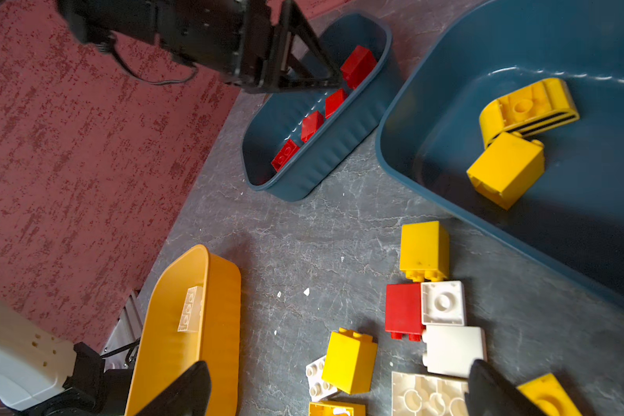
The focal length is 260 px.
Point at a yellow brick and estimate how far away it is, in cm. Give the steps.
Pixel: (353, 349)
Opposite edges: (326, 356), (373, 367)
Size in the image = sqrt((373 - 326)^2 + (367 - 356)^2) = 48 px
Physical size: about 4.2 cm
Distance = focal length * physical size / size in the image = 260 * 4.2 / 48 = 22.8 cm
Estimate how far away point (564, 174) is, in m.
0.20
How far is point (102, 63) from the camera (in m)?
0.55
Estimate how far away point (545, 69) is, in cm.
22.6
